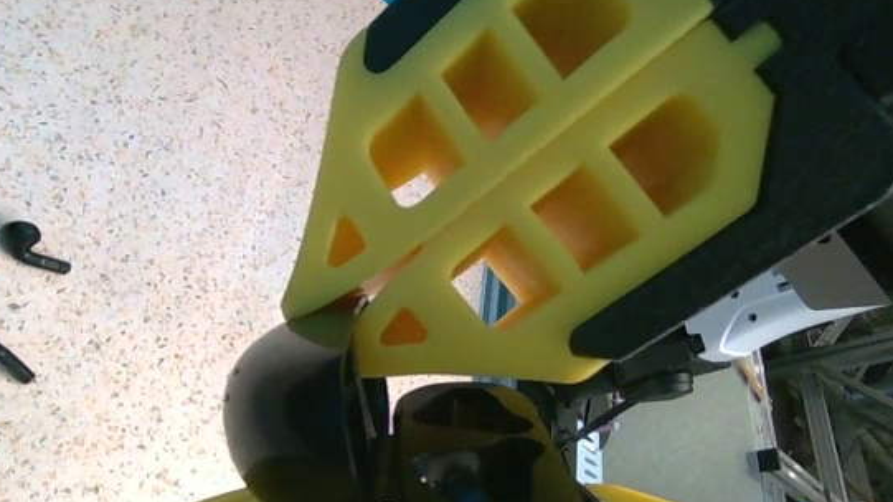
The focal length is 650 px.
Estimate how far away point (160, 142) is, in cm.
35.7
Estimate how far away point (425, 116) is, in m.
0.080
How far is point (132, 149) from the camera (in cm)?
34.3
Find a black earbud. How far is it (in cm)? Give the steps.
Position in the image: (22, 235)
Opposite edges: (9, 223), (50, 271)
Size in pixels = √((50 - 9)² + (271 - 223)²) = 63 px
Actual size ≈ 2.6 cm
Depth = focal length × actual size / size in pixels = 650 × 2.6 / 63 = 26.8 cm
